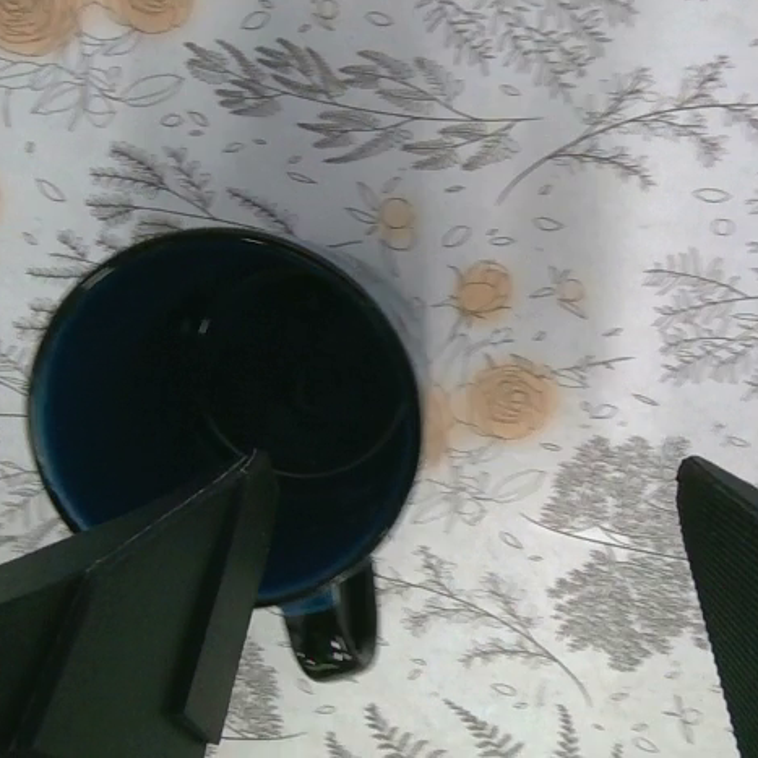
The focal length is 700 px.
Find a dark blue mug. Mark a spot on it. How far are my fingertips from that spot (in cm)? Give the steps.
Where the fingertips would meet: pixel (471, 464), depth ≈ 14.9 cm
Dark blue mug: pixel (232, 344), depth ≈ 23.3 cm
Ahead = object depth - fingertip depth = 23.3 - 14.9 = 8.4 cm
Right of the fingertips ≈ -8.1 cm
Down from the fingertips ≈ -2.9 cm
Total distance = √(ahead² + right² + down²) = √(8.4² + (-8.1)² + (-2.9)²) = 12.0 cm
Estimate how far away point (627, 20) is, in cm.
22.4
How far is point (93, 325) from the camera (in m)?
0.16
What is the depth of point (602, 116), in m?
0.23
